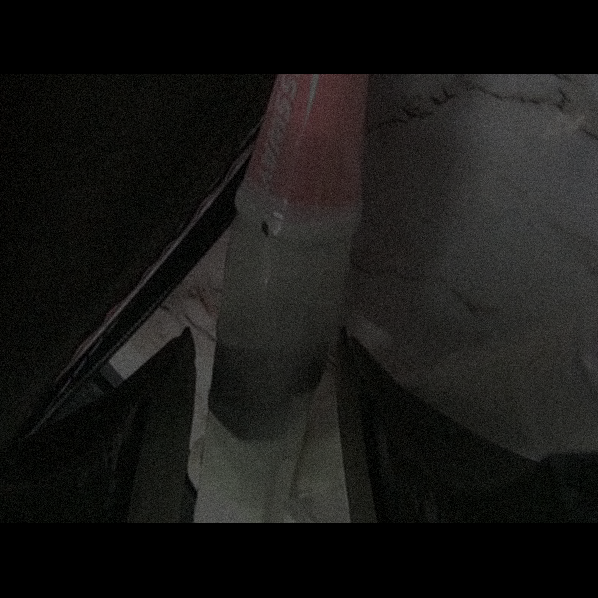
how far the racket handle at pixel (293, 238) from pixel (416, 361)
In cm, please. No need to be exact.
6 cm.

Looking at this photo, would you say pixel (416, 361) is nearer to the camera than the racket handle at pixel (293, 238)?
No.

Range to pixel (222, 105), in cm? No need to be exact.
16 cm.

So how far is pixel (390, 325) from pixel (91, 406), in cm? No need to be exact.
8 cm.

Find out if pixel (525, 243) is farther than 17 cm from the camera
No.

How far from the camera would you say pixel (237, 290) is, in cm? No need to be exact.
12 cm.

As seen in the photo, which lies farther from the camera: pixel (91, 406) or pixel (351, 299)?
Pixel (351, 299).

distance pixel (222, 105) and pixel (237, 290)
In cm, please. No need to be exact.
6 cm.

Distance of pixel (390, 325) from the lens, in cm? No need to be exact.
16 cm.

